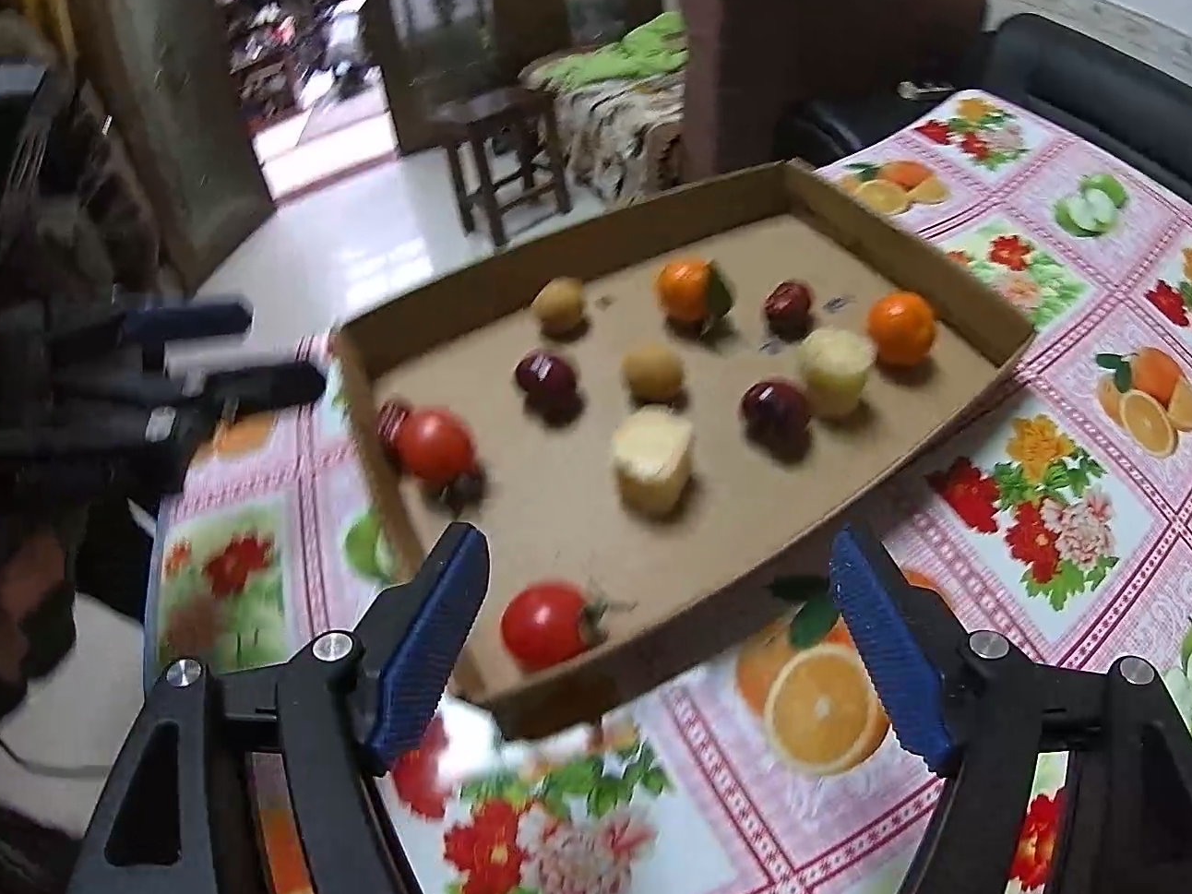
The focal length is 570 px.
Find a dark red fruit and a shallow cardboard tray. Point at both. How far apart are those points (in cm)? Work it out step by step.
Dark red fruit: at (787, 310), depth ≈ 28.0 cm
Shallow cardboard tray: at (689, 577), depth ≈ 20.3 cm
Offset in the image plane ≈ 12.1 cm
Depth offset = 28.0 - 20.3 = 7.7 cm
Total distance = √(offset in the image plane² + depth offset²) = √(12.1² + 7.7²) = 14.3 cm
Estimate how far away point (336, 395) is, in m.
0.281
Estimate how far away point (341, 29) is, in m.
3.730
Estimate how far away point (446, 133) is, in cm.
173.3
